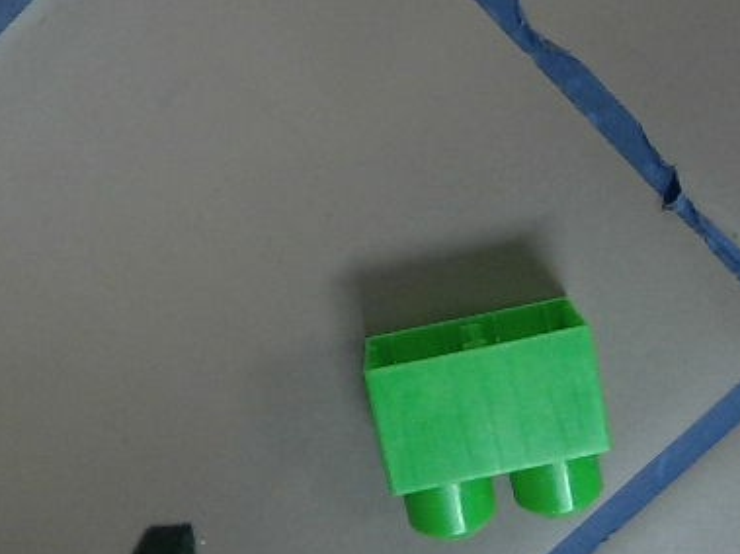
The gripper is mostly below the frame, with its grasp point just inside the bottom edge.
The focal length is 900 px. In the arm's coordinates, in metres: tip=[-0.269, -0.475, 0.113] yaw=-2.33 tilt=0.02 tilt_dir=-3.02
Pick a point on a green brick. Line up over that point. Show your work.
Green brick: pixel (481, 396)
Going straight down, the gripper lands at: (441, 400)
Error right in the picture ≈ 0.011 m
Error up in the picture ≈ 0.000 m
Picture right, in the arm's axes = (cos(yaw), sin(yaw)) = (cos(-2.33), sin(-2.33)) = (-0.688, -0.725)
Picture up, in the arm's axes = (-sin(yaw), cos(yaw)) = (0.725, -0.688)
Move = error right × picture right + error up × picture up = 0.011 × (-0.688, -0.725) + 0.000 × (0.725, -0.688) = (-0.008, -0.008) m
New position = tip + move = (-0.269, -0.475) + (-0.008, -0.008) = (-0.277, -0.483) m
Distance to move = √((-0.008)² + (-0.008)²) = 0.011 m
Lined up already (within 0.02 m)? 0.011 < 0.02, so yes
